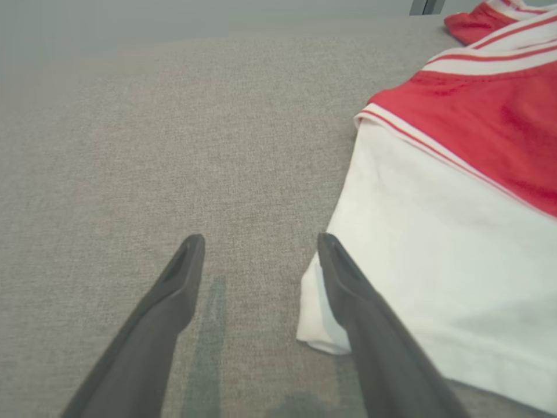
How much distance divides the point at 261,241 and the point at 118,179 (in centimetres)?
9.8

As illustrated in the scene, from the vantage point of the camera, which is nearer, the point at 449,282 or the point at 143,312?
the point at 143,312

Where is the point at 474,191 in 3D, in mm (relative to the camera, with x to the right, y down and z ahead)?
(82, -7, 123)

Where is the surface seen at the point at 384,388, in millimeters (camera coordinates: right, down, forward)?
(22, 37, 60)

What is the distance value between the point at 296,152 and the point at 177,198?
0.073 meters

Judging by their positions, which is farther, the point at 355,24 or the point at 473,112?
the point at 355,24

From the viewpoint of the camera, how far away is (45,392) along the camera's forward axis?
0.355ft

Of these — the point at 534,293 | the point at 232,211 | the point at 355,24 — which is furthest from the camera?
the point at 355,24

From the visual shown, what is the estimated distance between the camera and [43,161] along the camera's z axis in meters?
0.181

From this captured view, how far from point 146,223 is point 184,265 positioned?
75 millimetres

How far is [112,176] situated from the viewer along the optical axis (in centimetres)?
16.7

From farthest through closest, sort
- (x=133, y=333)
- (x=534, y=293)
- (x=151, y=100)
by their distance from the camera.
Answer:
1. (x=151, y=100)
2. (x=534, y=293)
3. (x=133, y=333)

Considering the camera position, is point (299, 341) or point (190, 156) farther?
point (190, 156)

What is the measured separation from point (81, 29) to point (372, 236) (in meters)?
0.616

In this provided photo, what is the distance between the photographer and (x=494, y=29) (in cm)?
22.6

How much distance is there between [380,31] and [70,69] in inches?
11.90

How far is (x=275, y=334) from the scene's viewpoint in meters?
0.117

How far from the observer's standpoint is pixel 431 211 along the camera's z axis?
4.90 inches

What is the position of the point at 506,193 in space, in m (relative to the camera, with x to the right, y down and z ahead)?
(0.104, -0.007, 0.134)

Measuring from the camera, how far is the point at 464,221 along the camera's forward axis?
11.9 centimetres

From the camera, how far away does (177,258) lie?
8.8cm

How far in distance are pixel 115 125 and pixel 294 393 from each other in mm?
198

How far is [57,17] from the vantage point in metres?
0.448
